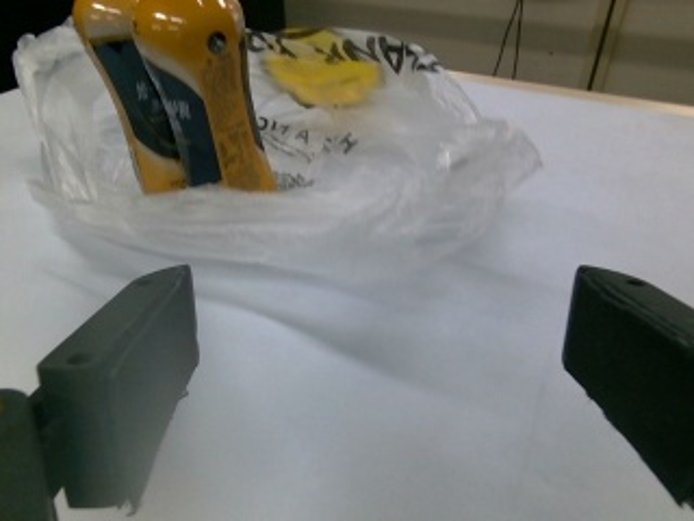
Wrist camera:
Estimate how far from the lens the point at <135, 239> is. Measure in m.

0.302 metres

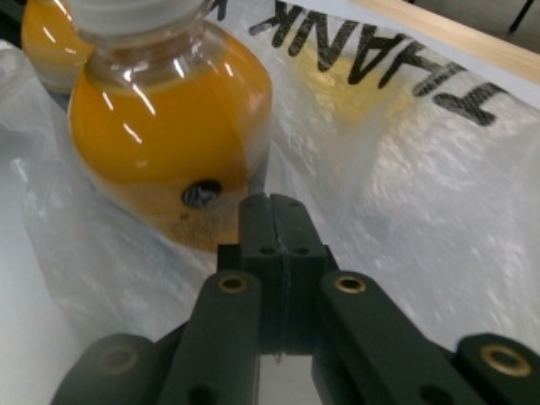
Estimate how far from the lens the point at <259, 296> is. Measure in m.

0.068 metres

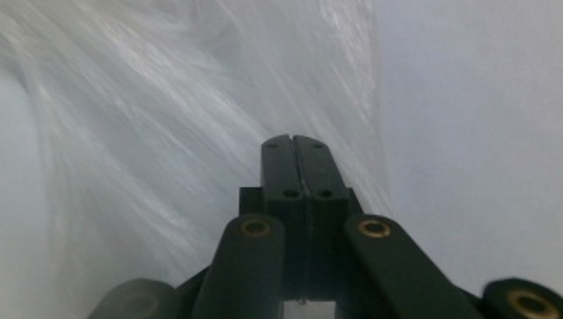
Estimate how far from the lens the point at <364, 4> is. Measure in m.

0.177 metres

